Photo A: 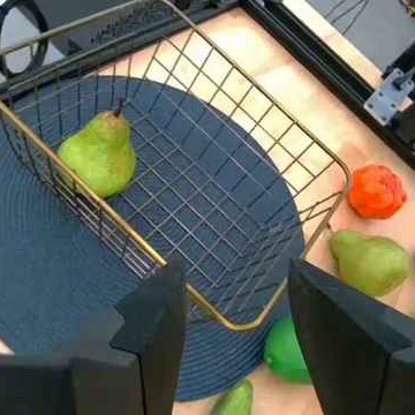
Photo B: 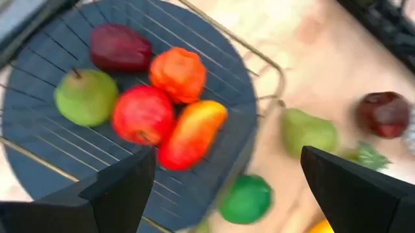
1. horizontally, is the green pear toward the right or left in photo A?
Right.
